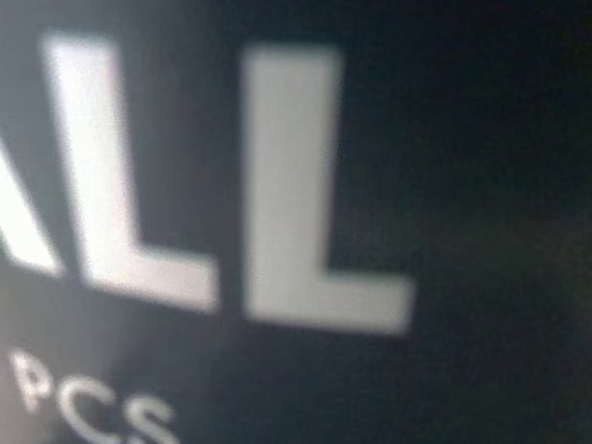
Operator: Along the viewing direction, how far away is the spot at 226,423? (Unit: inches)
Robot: 2.6 in.
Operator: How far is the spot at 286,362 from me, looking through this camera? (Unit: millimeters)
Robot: 61 mm.
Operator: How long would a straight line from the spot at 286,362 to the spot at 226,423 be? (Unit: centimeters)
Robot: 1.1 cm.
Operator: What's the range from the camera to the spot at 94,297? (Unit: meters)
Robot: 0.064 m.
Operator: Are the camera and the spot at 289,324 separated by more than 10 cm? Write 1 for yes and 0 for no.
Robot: 0
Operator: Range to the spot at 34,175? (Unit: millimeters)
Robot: 60 mm.
